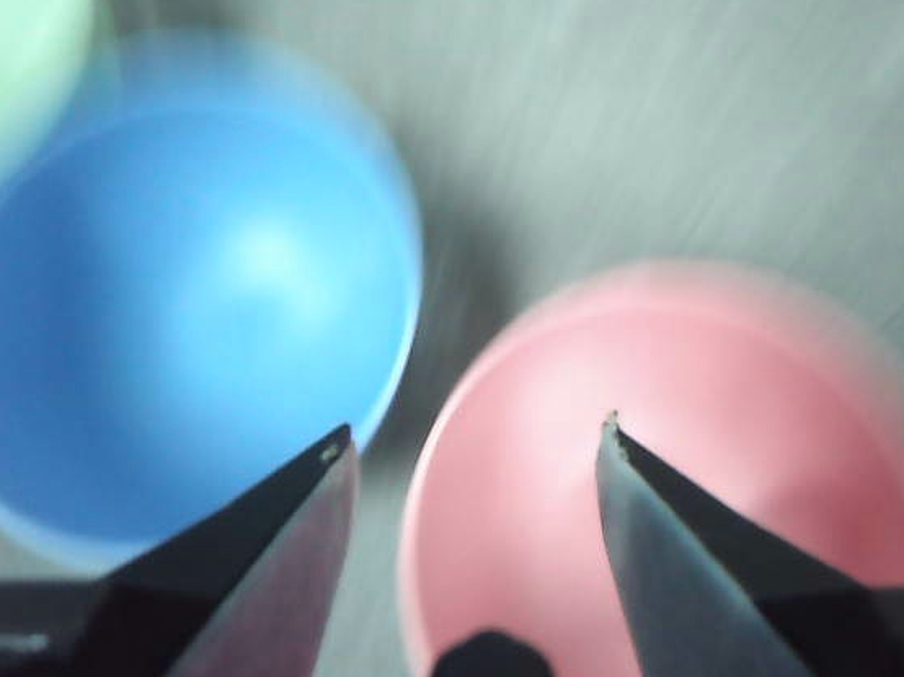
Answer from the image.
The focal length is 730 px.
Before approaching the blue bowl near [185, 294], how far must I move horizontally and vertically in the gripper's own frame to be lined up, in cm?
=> 10.9 centimeters to the left, then 2.4 centimeters down.
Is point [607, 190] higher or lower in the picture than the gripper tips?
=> Higher.
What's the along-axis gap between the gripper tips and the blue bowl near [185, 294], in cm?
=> 14.1 centimeters.
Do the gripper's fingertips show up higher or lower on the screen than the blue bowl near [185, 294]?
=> Lower.
